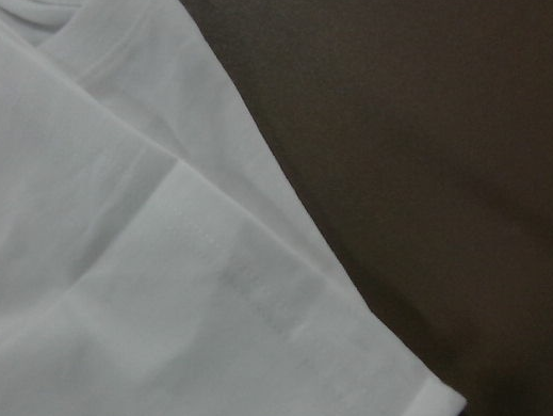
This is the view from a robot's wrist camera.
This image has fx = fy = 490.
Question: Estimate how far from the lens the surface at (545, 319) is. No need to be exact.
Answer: 6 inches

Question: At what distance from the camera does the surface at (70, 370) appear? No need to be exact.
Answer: 7 inches

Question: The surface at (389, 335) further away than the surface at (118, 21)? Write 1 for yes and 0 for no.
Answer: 0

